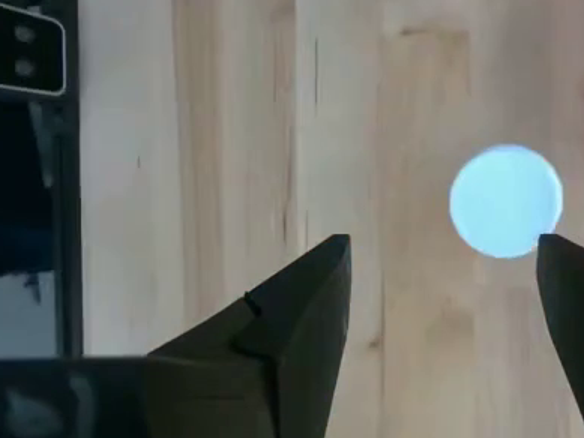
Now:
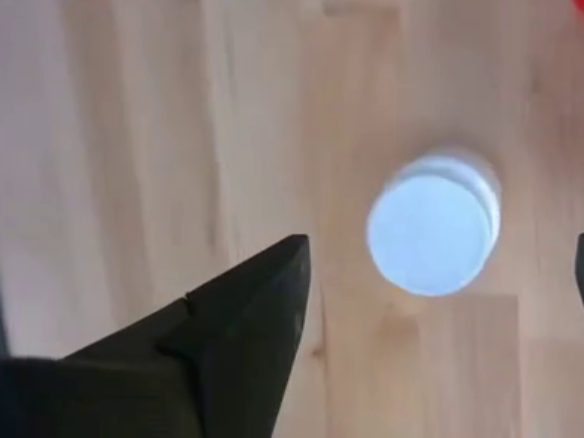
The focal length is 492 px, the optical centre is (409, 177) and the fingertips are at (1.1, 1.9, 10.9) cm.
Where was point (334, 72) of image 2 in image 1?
[407, 87]
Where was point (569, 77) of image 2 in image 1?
out of view
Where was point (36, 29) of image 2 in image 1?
[149, 41]
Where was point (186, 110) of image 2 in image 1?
[273, 116]
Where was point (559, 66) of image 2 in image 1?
out of view
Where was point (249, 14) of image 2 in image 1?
[336, 34]
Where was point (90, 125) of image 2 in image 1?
[186, 127]
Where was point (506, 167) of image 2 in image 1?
[561, 174]
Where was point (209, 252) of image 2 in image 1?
[281, 252]
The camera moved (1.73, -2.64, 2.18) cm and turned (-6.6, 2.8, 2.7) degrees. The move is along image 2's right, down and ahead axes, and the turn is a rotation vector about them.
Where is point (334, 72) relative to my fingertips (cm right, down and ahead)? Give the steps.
Match in image 1: (407, 87)
Lens distortion: small
With the camera's turn undone = (407, 87) rotated by (6.6, -2.8, -2.7) degrees = (377, 27)
Disparity in y = 27 - 72 = -45 px
Pixels from centre = 27 - 177 = -150 px
Depth = (focal length × move down - pixels from centre × move ahead) / disparity = (492 × (-2.64) - (-150) × 2.18) / (-45) = (-1298.88 - (-327)) / (-45) = -971.88 / (-45) = 21.6 cm
Right of the camera = (x - centre x) × depth / focal length = (334 - 409) × 21.6 / 492 = -3.3 cm
Down from the camera = (y - centre y) × depth / focal length = (72 - 177) × 21.6 / 492 = -4.6 cm
From the fingertips = (right, down, depth) - fingertips = (-3.3, -4.6, 21.6) - (1.1, 1.9, 10.9) = (-4.4, -6.5, 10.7) cm
Would closing now pinch that exact spot? no
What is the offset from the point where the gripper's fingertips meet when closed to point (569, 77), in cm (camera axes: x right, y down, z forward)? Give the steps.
Match in image 1: out of view, so can't triangulate
Depth by eye ≈ 19.1 cm
Right of the camera = (x - centre x) × depth / focal length = (569 - 409) × 19.1 / 492 = 6.2 cm
Down from the camera = (y - centre y) × depth / focal length = (77 - 177) × 19.1 / 492 = -3.9 cm
From the fingertips = (right, down, depth) - fingertips = (6.2, -3.9, 19.1) - (1.1, 1.9, 10.9) = (5.1, -5.8, 8.2) cm
Would closing now pinch that exact spot? no
